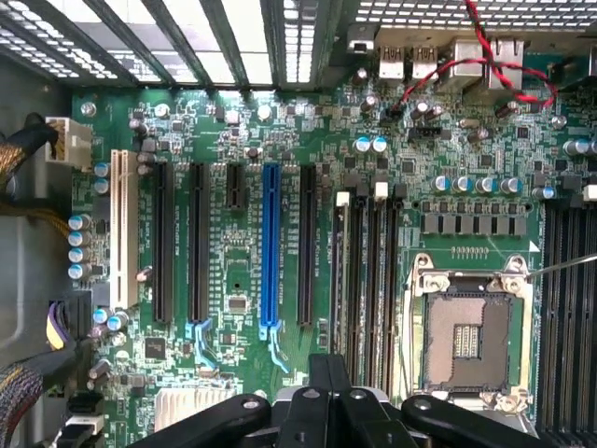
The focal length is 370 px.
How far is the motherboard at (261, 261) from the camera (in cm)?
21.4
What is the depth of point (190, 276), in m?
0.20
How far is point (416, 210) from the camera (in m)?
0.21
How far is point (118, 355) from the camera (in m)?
0.21
